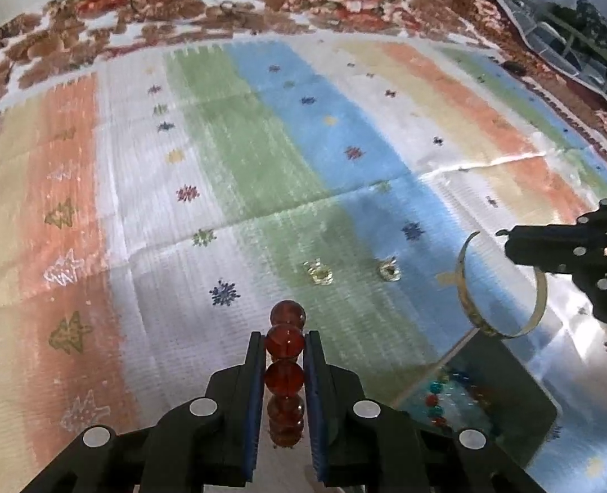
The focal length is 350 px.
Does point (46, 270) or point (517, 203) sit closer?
point (46, 270)

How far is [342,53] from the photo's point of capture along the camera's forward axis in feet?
1.897

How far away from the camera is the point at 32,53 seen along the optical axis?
1.596ft

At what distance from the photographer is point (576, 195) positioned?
44.4 cm

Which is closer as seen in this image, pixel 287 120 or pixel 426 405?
pixel 426 405

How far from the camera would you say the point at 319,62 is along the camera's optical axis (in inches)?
21.17

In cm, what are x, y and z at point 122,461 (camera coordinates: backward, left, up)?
(-5.9, 4.0, -4.8)

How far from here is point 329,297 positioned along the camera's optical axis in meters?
0.282

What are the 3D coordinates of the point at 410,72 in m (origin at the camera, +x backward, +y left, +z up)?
(-0.577, -0.207, 0.331)

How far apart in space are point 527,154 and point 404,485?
59.7 cm

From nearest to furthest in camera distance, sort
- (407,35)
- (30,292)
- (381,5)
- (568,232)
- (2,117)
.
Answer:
(568,232) → (30,292) → (2,117) → (407,35) → (381,5)

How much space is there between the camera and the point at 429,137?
1.455ft

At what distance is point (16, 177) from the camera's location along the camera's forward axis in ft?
1.017

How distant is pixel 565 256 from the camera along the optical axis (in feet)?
0.470

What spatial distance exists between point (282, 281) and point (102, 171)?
0.237 meters

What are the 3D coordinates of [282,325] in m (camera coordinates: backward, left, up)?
(-0.118, 0.007, -0.028)

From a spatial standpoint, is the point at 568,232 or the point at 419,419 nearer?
the point at 568,232

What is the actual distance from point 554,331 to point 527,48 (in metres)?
1.178

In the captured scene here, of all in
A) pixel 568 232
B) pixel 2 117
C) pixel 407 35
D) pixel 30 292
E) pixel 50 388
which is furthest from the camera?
pixel 407 35

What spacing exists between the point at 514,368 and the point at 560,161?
52.1 cm

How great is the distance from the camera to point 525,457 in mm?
155

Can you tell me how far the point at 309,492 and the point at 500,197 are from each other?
15.67 inches

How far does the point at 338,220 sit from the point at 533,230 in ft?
0.629
